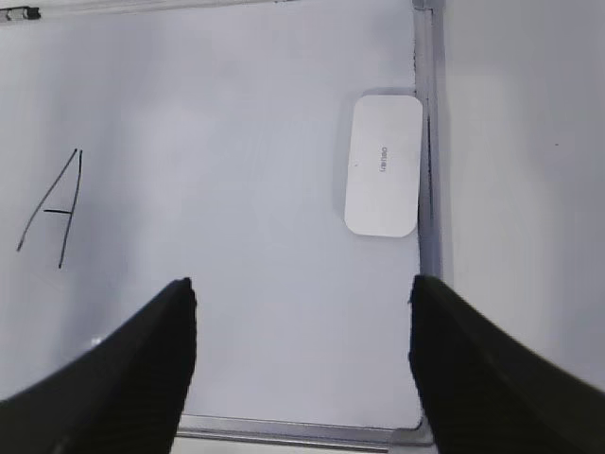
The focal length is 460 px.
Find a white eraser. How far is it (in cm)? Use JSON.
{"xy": [383, 183], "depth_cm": 39.8}
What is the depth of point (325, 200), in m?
0.436
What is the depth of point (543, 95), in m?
0.434
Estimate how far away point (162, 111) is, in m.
0.492
